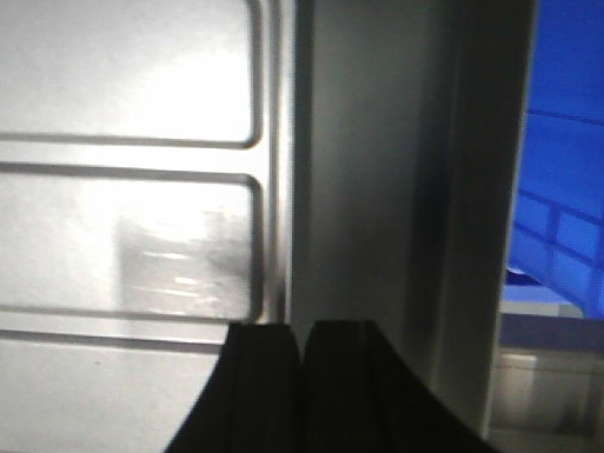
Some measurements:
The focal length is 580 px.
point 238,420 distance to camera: 3 inches
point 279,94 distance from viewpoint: 5 inches
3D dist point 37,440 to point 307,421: 5 inches
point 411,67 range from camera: 6 inches
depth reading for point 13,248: 6 inches
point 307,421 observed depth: 3 inches
